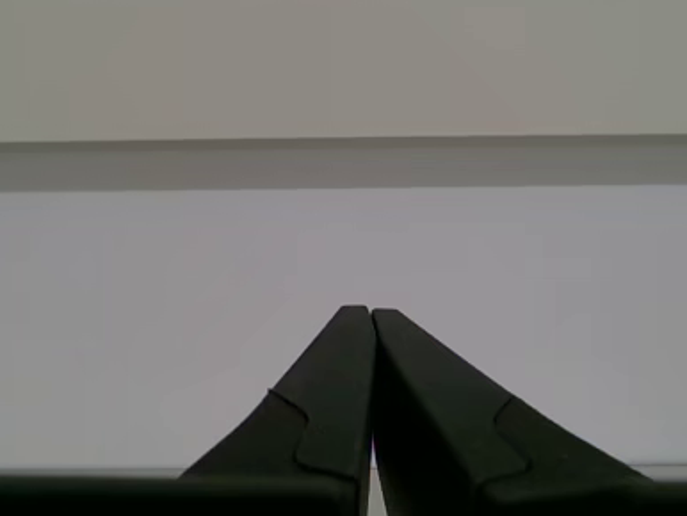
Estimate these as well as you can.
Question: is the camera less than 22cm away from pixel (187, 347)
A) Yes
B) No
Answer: B)

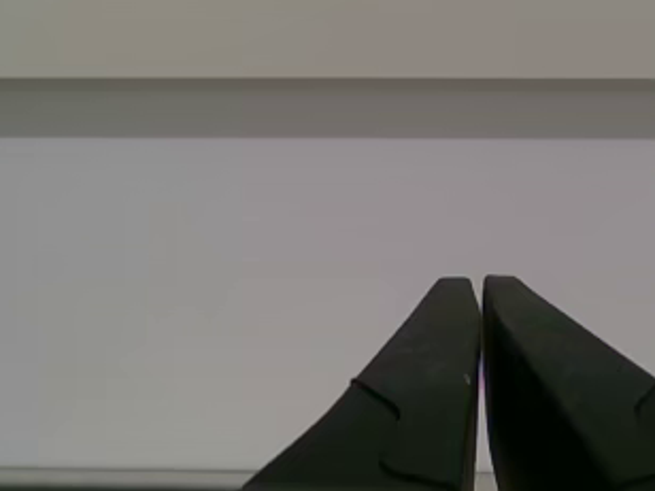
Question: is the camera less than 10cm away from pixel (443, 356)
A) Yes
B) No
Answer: A)

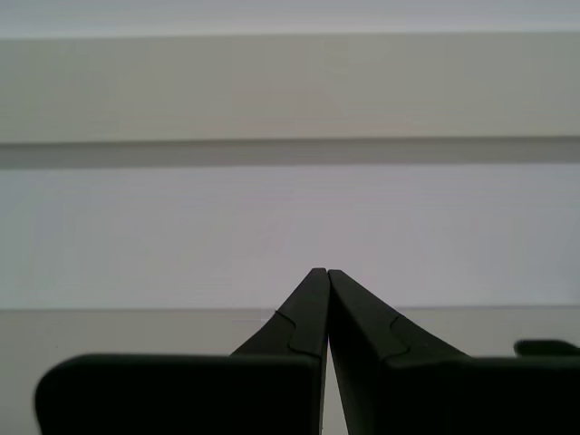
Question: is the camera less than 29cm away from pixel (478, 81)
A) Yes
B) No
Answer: B)

